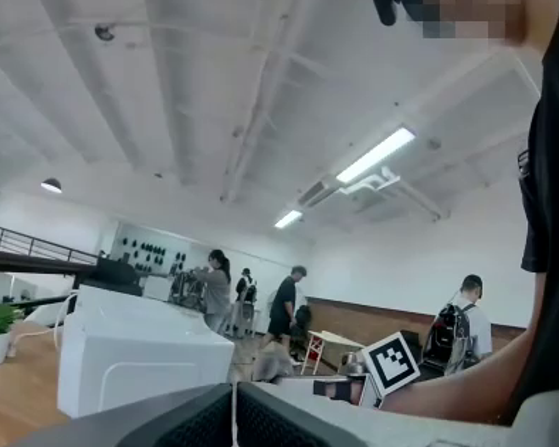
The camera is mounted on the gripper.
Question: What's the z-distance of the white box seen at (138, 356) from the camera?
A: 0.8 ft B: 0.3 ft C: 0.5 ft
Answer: A

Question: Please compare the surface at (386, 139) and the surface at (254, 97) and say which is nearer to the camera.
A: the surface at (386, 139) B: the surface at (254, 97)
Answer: A

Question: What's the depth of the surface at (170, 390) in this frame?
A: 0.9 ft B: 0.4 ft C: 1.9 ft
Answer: A

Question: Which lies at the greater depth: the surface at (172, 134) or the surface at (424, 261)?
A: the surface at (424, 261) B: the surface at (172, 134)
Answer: B

